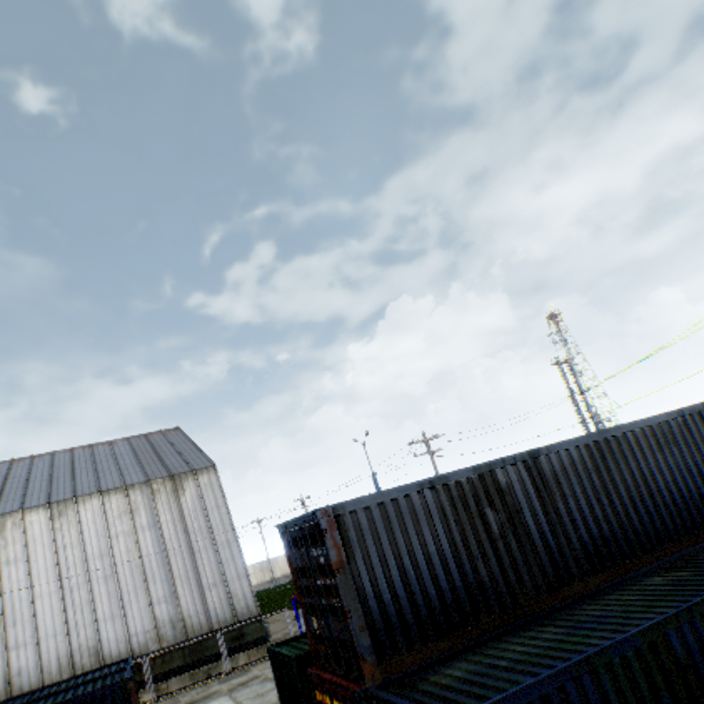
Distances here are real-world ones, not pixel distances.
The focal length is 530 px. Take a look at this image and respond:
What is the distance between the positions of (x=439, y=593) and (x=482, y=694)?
246cm

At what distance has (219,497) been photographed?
1272 inches

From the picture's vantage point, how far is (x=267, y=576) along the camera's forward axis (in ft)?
242

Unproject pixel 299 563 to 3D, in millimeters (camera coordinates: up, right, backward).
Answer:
(-4480, -1119, -10641)

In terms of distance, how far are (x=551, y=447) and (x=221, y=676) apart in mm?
22005

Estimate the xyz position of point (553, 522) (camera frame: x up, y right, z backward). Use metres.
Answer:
(-3.65, 4.07, -11.20)

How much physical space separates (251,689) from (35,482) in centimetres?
2077

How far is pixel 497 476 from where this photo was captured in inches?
438

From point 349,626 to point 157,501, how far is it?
25.7m

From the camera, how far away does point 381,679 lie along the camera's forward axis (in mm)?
8486

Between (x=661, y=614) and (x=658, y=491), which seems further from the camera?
(x=658, y=491)

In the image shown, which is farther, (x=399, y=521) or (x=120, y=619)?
(x=120, y=619)

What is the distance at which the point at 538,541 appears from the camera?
1087cm

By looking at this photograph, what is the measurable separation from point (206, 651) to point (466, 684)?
2453 centimetres

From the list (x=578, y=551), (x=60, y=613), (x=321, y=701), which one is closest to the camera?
(x=321, y=701)

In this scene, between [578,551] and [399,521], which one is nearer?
[399,521]

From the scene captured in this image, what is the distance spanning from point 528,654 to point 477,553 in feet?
6.86

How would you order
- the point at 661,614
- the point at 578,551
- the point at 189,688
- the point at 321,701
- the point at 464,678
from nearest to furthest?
1. the point at 464,678
2. the point at 661,614
3. the point at 321,701
4. the point at 578,551
5. the point at 189,688

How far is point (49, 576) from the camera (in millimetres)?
26477

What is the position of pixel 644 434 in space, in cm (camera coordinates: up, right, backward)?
(-211, 680, -1326)

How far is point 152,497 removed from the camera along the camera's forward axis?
101ft

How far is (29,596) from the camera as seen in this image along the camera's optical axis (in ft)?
84.0

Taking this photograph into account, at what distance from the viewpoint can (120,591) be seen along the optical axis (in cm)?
2723
